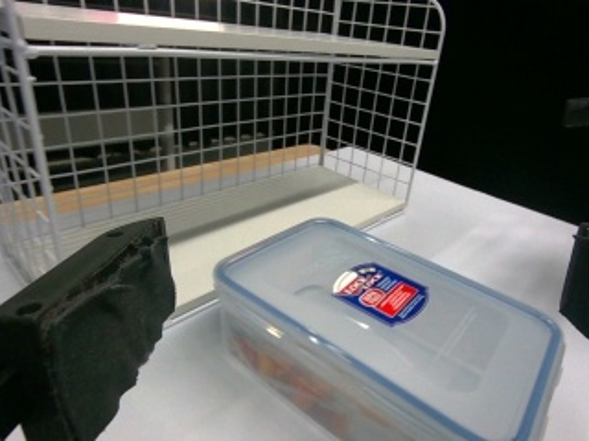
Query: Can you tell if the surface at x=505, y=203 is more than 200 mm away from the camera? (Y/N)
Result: Y
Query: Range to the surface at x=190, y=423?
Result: around 23.2 cm
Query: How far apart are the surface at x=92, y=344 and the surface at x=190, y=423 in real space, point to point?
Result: around 19.4 cm
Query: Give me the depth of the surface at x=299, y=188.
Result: around 52.3 cm
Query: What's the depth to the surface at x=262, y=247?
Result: around 28.5 cm
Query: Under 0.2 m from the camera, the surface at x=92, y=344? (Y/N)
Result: Y
